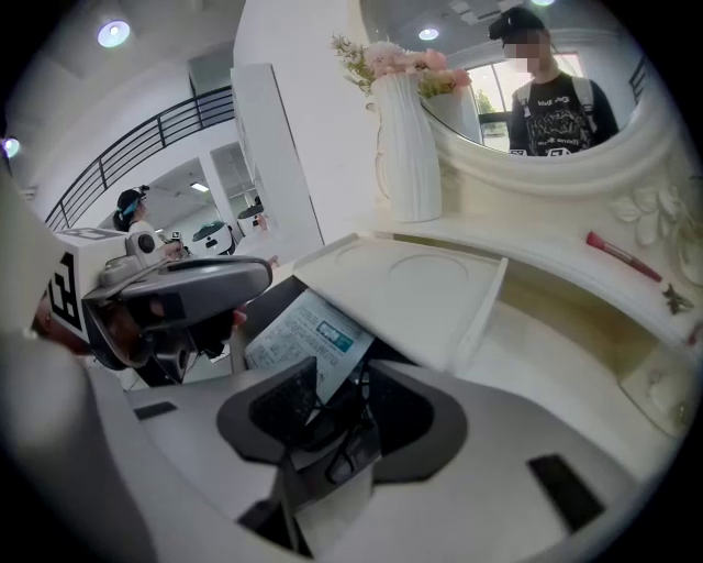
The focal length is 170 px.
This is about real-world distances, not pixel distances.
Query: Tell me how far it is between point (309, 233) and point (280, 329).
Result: About 100 cm
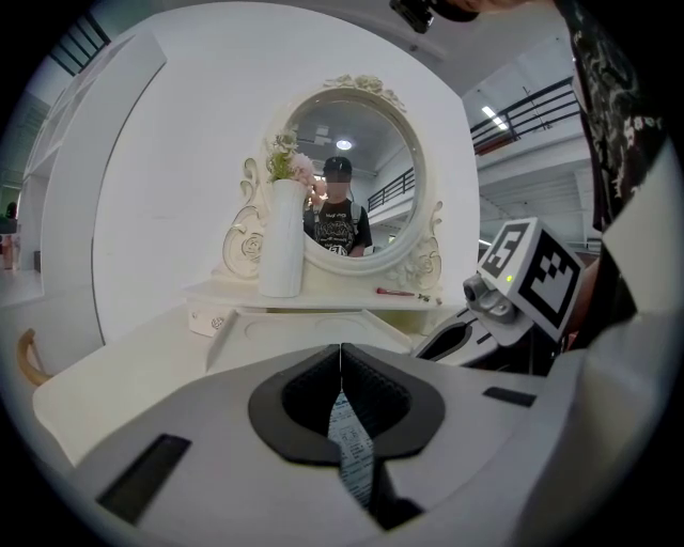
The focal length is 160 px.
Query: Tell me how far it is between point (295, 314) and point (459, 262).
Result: About 64 cm
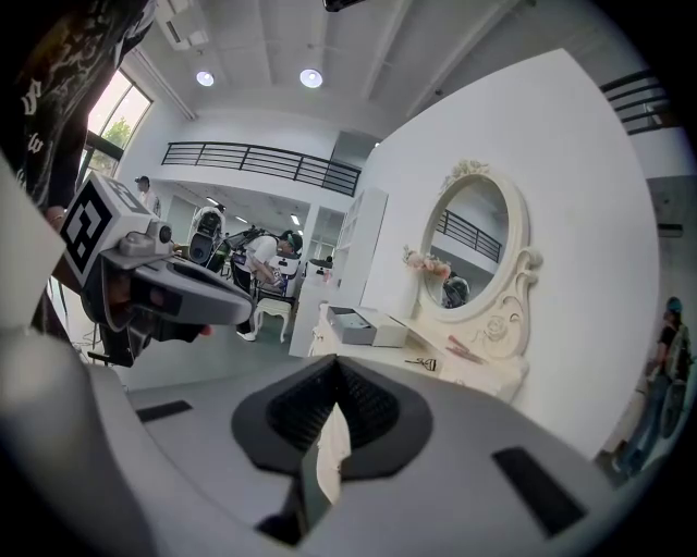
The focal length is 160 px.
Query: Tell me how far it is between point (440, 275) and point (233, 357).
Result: About 174 cm
